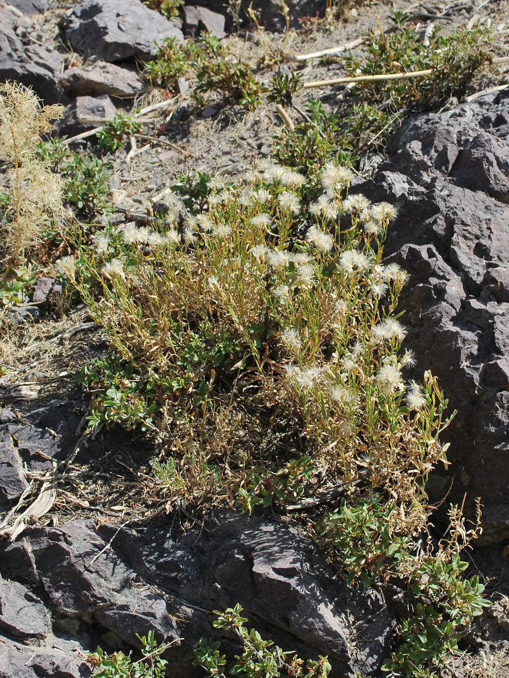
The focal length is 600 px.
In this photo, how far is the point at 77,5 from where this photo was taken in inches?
317

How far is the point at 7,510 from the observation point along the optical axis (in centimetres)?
338

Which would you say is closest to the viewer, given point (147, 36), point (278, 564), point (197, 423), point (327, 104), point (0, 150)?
point (278, 564)

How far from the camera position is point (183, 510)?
10.9 ft

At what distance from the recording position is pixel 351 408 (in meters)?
2.86

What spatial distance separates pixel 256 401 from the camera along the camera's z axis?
3754 millimetres

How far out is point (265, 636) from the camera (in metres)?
3.02

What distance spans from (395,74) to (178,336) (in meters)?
3.51

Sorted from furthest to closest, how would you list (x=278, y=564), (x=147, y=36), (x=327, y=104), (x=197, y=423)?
(x=147, y=36)
(x=327, y=104)
(x=197, y=423)
(x=278, y=564)

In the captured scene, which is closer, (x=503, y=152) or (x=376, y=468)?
(x=376, y=468)

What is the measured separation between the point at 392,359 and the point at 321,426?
508mm

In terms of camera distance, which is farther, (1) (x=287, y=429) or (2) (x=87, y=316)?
(2) (x=87, y=316)

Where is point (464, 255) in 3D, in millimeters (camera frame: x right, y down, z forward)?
(1314, -524, 3789)

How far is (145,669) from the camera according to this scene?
2.87 m

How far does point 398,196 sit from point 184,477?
2413mm

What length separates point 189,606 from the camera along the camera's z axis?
3.10 meters

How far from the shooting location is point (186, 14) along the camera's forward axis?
26.2 ft

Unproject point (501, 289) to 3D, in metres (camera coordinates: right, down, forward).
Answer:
(1.46, -0.29, 3.57)

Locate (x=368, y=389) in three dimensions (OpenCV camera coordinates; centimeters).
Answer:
(55, 24, 289)

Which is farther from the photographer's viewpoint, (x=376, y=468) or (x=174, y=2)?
(x=174, y=2)

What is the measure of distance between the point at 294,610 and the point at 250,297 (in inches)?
71.8

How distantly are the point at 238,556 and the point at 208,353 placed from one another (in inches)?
47.5

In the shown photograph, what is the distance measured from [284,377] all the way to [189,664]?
5.14 ft
